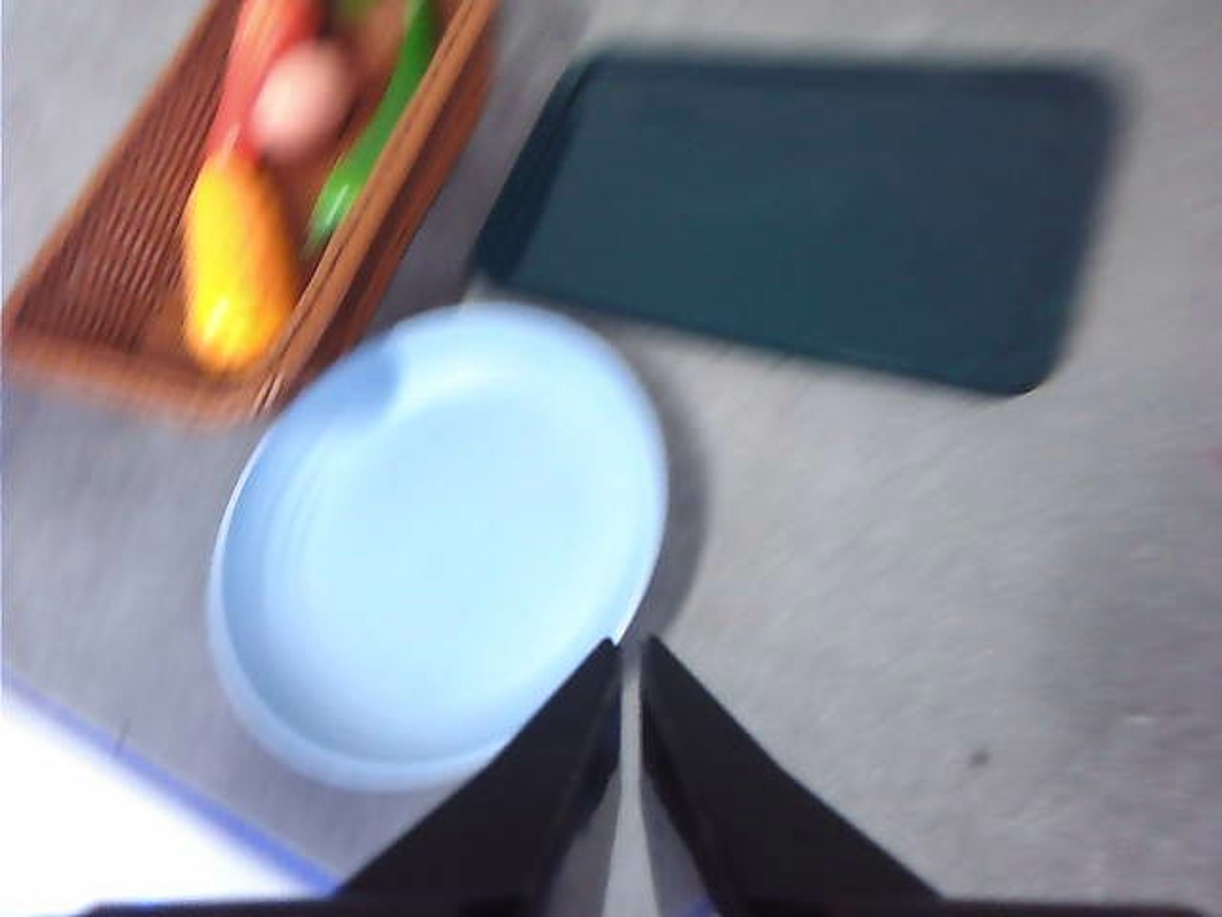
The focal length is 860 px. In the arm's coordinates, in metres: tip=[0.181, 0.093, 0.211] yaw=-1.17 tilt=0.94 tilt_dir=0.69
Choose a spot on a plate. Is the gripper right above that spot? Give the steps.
Plate: at (440, 535)
Spot straight below the gripper: (830, 823)
Gap right in the image: about -0.151 m
Gap up in the image: about 0.116 m
Image right, in the arm's axes = (cos(yaw), sin(yaw)) = (cos(-1.17), sin(-1.17)) = (0.390, -0.921)
Image up, in the arm's axes = (-sin(yaw), cos(yaw)) = (0.921, 0.390)
Move = gap right * image right + gap up * image up = -0.151 * (0.390, -0.921) + 0.116 * (0.921, 0.390) = (0.048, 0.184) m
Target = tip + move = (0.181, 0.093) + (0.048, 0.184) = (0.229, 0.277) m
Length of the move = sqrt(0.048^2 + 0.184^2) = 0.190 m
Lined up (within 0.02 m)? 0.190 >= 0.02, so no
